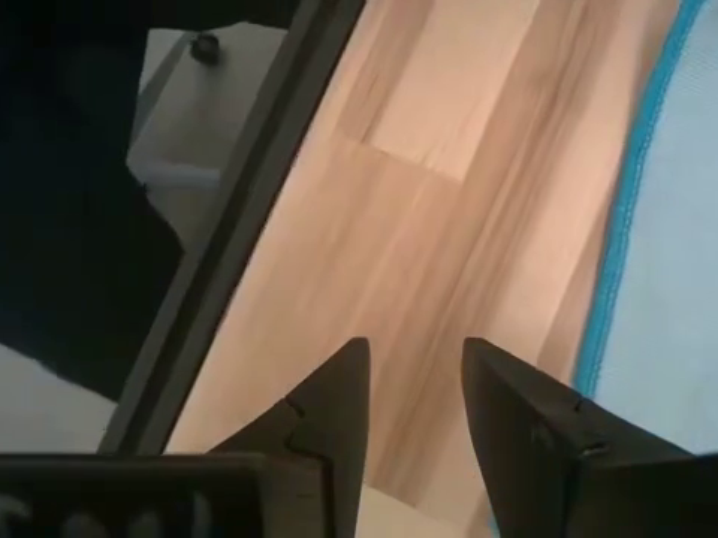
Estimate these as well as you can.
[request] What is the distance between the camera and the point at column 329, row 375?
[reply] approximately 8.2 centimeters
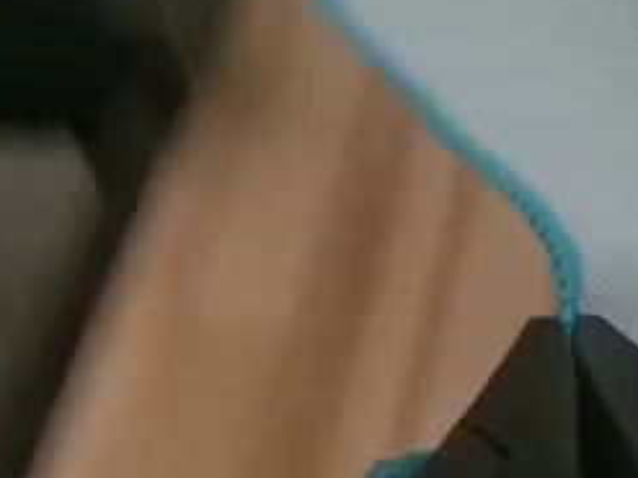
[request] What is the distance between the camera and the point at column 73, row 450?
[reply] approximately 27.9 centimeters
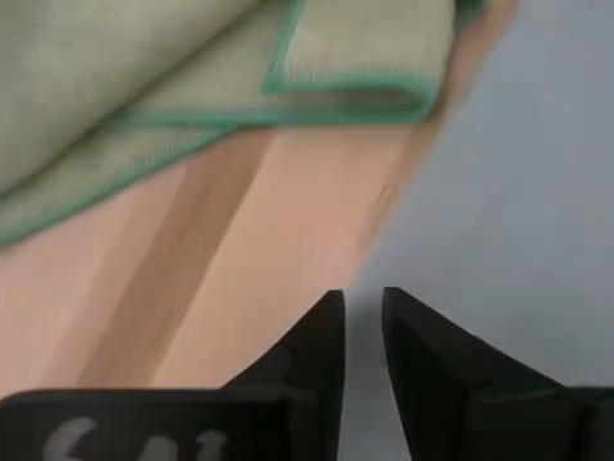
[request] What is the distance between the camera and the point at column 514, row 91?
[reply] approximately 12.1 centimeters
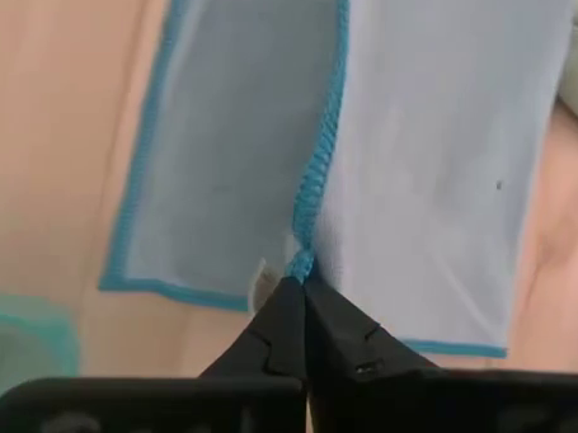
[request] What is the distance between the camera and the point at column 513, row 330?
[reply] approximately 22.9 centimeters
